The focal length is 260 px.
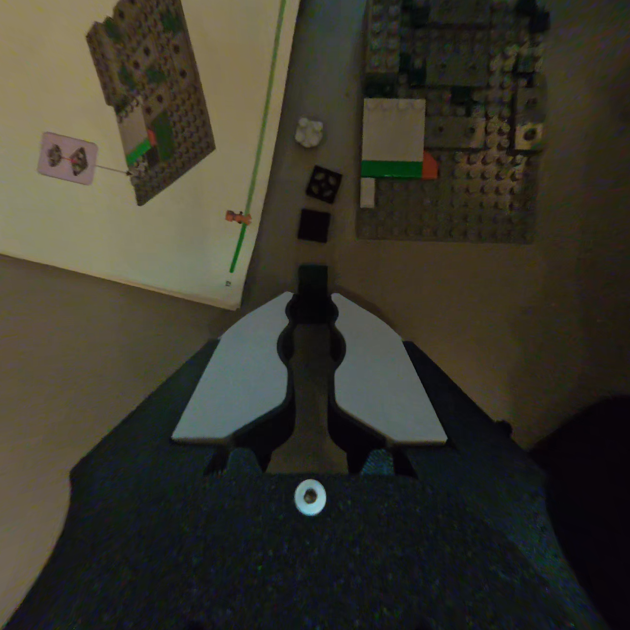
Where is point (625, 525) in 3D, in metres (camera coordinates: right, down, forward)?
(0.160, 0.108, 0.136)

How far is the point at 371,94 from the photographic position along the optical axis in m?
0.14

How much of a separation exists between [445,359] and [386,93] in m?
0.15

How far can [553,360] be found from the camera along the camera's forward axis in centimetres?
15.0

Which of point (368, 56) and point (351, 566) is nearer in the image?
point (351, 566)

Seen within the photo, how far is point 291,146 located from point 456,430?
15.4cm

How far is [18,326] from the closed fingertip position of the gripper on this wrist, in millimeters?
163

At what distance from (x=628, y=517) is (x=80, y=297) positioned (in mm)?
313

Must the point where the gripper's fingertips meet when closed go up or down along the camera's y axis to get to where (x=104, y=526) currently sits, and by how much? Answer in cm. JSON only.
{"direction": "down", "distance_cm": 4.8}

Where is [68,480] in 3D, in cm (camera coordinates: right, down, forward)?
(-13.7, 9.2, 14.7)

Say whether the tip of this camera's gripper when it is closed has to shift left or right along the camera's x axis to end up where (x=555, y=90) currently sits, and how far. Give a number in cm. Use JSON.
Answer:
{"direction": "right", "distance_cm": 13.5}

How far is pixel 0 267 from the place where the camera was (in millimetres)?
145

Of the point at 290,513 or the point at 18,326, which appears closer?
the point at 290,513

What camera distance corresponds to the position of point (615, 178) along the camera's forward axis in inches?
5.83

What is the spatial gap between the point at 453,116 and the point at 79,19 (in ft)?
0.65

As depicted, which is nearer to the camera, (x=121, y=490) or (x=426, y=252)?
(x=121, y=490)

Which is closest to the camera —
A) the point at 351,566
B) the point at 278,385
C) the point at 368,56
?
the point at 351,566

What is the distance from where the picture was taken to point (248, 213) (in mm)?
146

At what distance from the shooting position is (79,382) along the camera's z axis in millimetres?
147

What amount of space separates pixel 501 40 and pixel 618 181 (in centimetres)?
10.1

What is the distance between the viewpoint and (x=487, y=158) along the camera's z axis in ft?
0.47

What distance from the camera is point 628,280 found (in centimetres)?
15.0

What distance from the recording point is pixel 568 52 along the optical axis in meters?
0.15

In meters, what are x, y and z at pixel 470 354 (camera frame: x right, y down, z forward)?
(0.088, 0.022, 0.150)

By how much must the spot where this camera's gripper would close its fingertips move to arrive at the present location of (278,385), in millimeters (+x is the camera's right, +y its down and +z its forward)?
(-9, 30, -67)

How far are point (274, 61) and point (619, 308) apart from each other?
0.23 m

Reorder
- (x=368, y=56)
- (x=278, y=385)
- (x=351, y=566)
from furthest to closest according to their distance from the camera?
(x=368, y=56), (x=278, y=385), (x=351, y=566)
